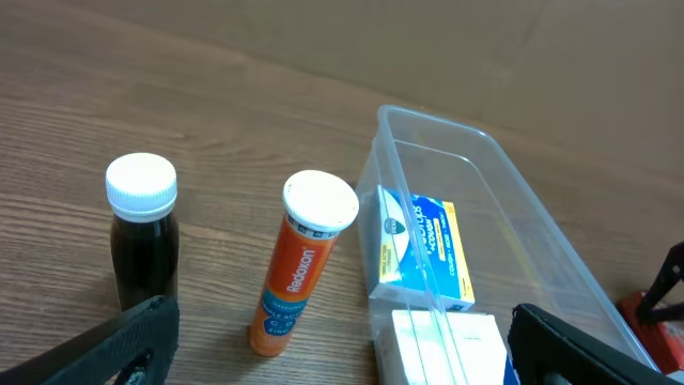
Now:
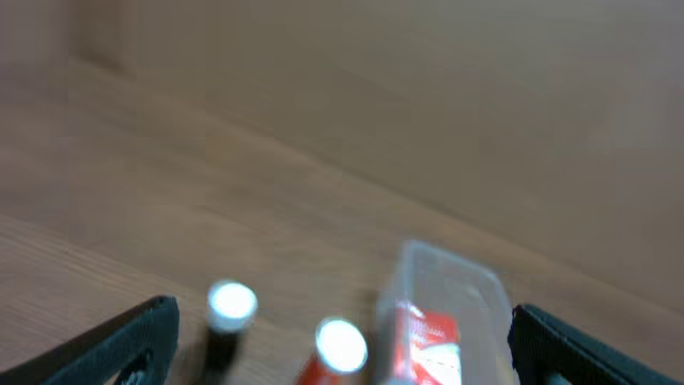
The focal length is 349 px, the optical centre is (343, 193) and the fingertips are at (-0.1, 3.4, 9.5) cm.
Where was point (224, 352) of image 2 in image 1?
[147, 250]
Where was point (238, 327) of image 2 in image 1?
[157, 213]
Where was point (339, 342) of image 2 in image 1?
[317, 192]
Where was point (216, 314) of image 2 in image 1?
[119, 194]
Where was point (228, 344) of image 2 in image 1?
[149, 242]
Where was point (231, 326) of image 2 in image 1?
[146, 211]
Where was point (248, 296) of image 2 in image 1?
[167, 169]
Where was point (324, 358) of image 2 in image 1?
[300, 220]
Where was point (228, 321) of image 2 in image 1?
[138, 202]
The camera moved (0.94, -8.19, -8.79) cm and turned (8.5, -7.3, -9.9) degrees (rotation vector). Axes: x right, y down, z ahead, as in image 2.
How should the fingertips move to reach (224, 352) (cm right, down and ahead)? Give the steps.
Match in image 1: (147, 250)
Lens distortion: small
With the camera's turn undone = (147, 250) rotated by (-8.5, 7.3, 9.9) degrees = (186, 269)
Parallax in y = 269 - 352 = -83 px
Pixels from centre = 269 - 193 = 76 px
Depth = (focal length × move down - pixels from centre × move ahead) / parallax = (349 × (-8.19) - 76 × (-8.79)) / (-83) = (-2858.31 - (-668.04)) / (-83) = -2190.27 / (-83) = 26.4 cm
Right of the camera = (x - centre x) × depth / focal length = (224 - 343) × 26.4 / 349 = -9.0 cm
Down from the camera = (y - centre y) × depth / focal length = (352 - 193) × 26.4 / 349 = 12.0 cm
Offset = (right, down, depth) - fingertips = (-9.0, 12.0, 26.4) - (-0.1, 3.4, 9.5) = (-8.9, 8.6, 16.9) cm
Would closing now pinch that exact spot? no
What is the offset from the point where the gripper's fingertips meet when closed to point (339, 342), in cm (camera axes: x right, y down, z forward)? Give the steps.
Match in image 1: (317, 192)
Lens distortion: small
With the camera's turn undone = (317, 192) rotated by (-8.5, 7.3, 9.9) degrees = (357, 243)
Parallax in y = 243 - 342 = -99 px
Pixels from centre = 243 - 193 = 50 px
Depth = (focal length × move down - pixels from centre × move ahead) / parallax = (349 × (-8.19) - 50 × (-8.79)) / (-99) = (-2858.31 - (-439.5)) / (-99) = -2418.81 / (-99) = 24.4 cm
Right of the camera = (x - centre x) × depth / focal length = (339 - 343) × 24.4 / 349 = -0.3 cm
Down from the camera = (y - centre y) × depth / focal length = (342 - 193) × 24.4 / 349 = 10.4 cm
Offset = (right, down, depth) - fingertips = (-0.3, 10.4, 24.4) - (-0.1, 3.4, 9.5) = (-0.2, 7.0, 14.9) cm
Would closing now pinch that exact spot? no
